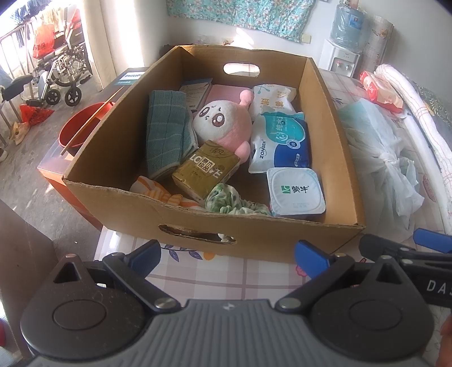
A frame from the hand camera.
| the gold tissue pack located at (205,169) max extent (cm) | 7.9 |
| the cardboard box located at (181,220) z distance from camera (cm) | 18.0 |
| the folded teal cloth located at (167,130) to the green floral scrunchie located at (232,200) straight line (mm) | 164 |
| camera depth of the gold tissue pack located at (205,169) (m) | 0.260 |
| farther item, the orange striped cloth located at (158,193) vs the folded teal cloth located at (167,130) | folded teal cloth |
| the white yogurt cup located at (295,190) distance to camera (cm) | 23.1 |
